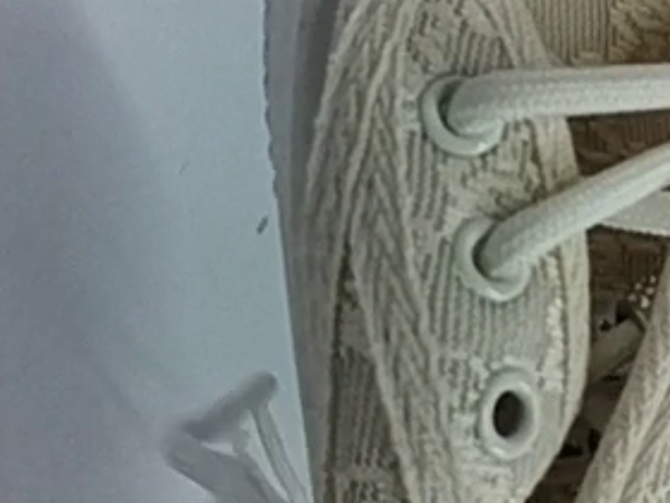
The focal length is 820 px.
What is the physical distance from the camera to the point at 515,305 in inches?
3.10

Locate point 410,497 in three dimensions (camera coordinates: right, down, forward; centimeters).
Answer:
(0.7, 2.4, 7.7)

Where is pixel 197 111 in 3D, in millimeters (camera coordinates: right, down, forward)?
(-63, -64, 365)

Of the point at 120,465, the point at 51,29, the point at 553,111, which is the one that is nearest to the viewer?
the point at 553,111

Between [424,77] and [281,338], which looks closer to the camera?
[424,77]

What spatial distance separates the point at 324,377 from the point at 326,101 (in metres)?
0.03

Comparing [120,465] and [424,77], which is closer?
[424,77]

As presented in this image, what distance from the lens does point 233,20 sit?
0.39 meters

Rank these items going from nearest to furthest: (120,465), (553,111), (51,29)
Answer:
(553,111)
(120,465)
(51,29)

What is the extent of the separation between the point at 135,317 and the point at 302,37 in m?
0.26

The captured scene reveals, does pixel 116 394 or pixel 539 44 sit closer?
pixel 539 44

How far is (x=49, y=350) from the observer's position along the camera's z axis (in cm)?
30.5

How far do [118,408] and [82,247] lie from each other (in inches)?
2.63

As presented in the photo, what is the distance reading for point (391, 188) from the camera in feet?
0.26

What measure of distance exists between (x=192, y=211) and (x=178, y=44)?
84 mm

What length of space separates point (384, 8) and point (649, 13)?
1.52 inches

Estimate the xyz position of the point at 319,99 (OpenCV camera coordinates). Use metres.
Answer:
(-0.002, -0.015, 0.079)

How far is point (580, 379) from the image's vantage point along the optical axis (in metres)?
0.08

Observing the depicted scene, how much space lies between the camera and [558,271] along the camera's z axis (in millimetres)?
80

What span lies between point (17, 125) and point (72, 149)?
0.03 metres

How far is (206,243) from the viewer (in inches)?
13.67

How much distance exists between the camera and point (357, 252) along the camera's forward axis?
0.08m

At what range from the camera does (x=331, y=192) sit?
0.256ft
